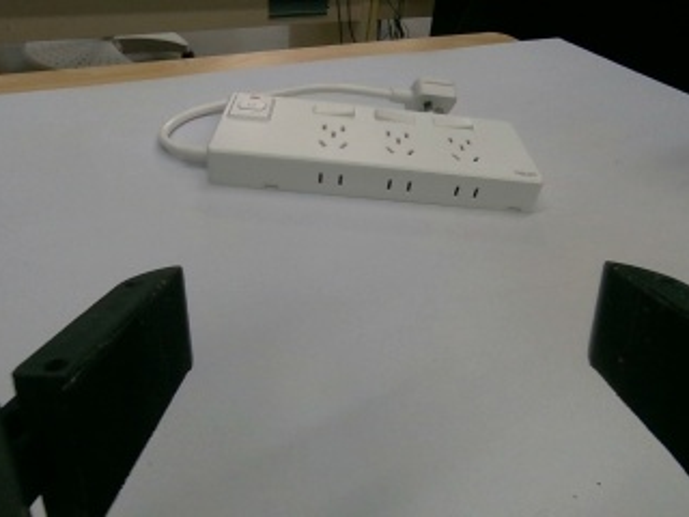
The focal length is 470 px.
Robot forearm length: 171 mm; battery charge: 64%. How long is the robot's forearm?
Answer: The robot's forearm is 171 mm long.
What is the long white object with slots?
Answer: It is a power strip with several outlets.
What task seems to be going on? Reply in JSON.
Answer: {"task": "possibly approaching the power strip to grasp or manipulate it", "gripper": "open and empty"}
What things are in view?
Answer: A white power strip with its cord and plug lies on a white tabletop, with two dark gripper fingers in front and some blurry items behind.
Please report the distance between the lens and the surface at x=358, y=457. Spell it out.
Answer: seventeen centimetres
